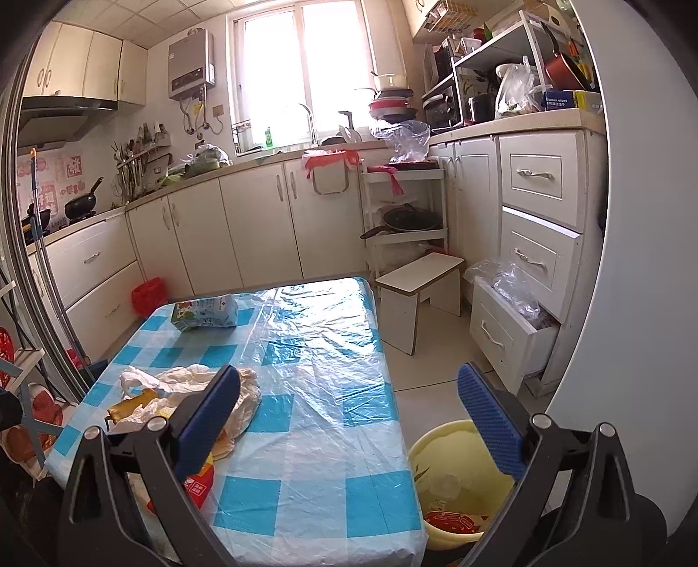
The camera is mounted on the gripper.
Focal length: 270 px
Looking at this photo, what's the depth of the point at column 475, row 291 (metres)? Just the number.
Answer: 0.8
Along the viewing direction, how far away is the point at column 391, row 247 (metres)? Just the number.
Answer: 1.2
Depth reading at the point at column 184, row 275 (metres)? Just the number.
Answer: 1.5
